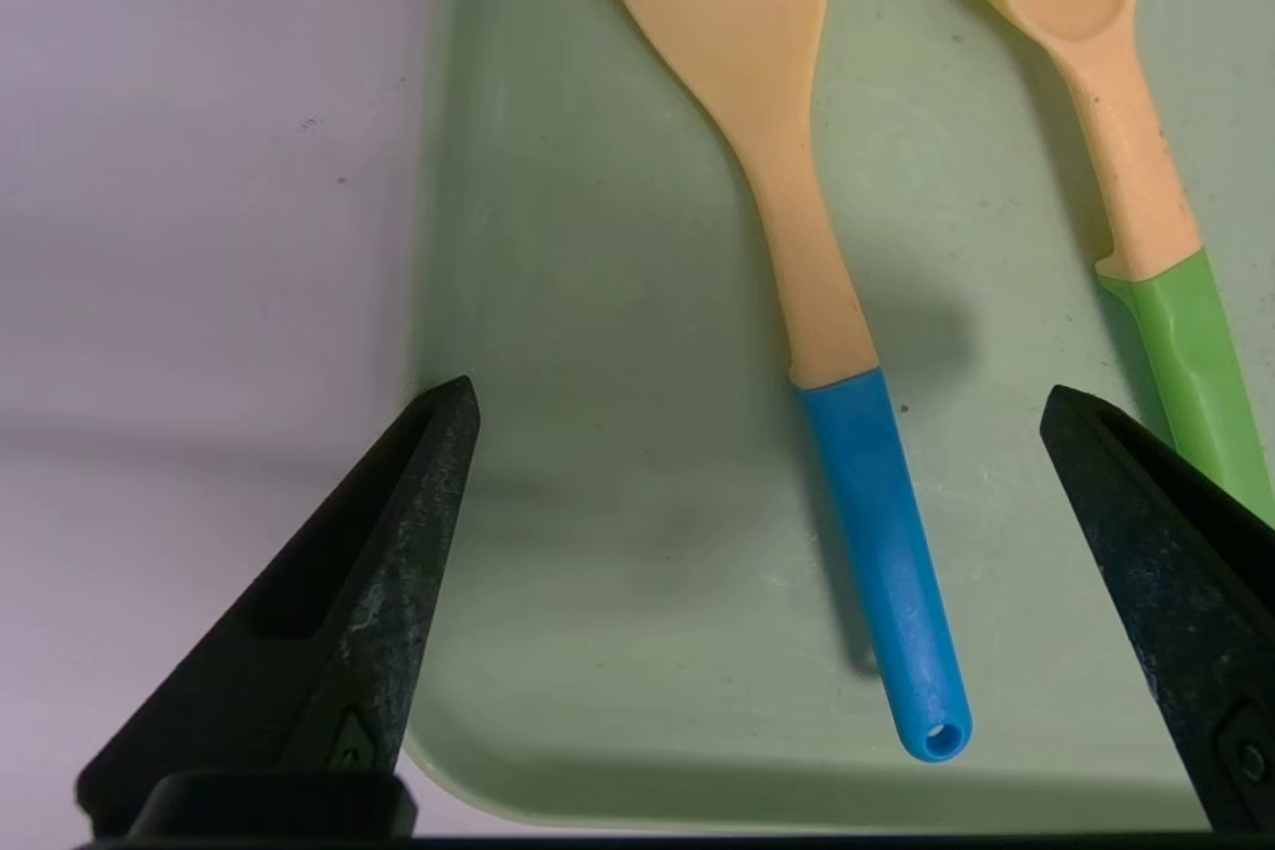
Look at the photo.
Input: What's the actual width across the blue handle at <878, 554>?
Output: About 14 mm across.
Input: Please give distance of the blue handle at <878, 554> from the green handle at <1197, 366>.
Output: About 68 mm apart.
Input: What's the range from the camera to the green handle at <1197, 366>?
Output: 137 mm.
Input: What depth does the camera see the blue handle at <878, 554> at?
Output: It's roughly 133 mm from the lens.
